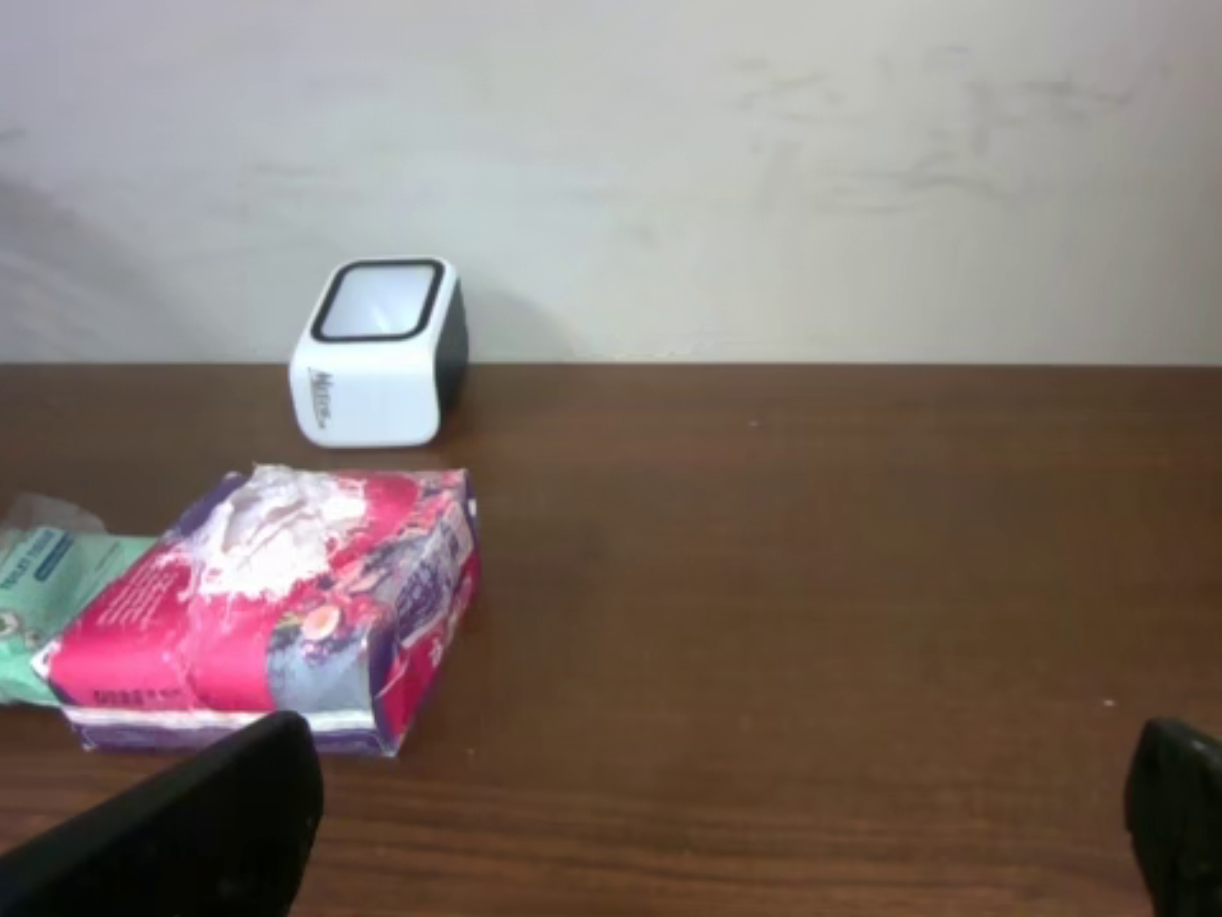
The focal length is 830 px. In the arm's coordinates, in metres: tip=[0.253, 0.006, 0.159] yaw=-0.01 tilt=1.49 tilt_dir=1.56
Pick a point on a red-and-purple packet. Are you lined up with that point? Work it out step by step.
Red-and-purple packet: at (281, 612)
Going straight down, the gripper lands: below the picture
Gap right in the picture ~ -0.159 m
Gap up in the picture ~ 0.161 m
Picture right, in the arm's axes = (cos(yaw), sin(yaw)) = (cos(-0.01), sin(-0.01)) = (1.000, -0.010)
Picture up, in the arm's axes = (-sin(yaw), cos(yaw)) = (0.010, 1.000)
Move = gap right * picture right + gap up * picture up = -0.159 * (1.000, -0.010) + 0.161 * (0.010, 1.000) = (-0.157, 0.163) m
Target = tip + move = (0.253, 0.006) + (-0.157, 0.163) = (0.096, 0.169) m
Length of the move = sqrt((-0.157)**2 + 0.163**2) = 0.226 m
Lined up (within 0.02 m)? 0.226 >= 0.02, so no
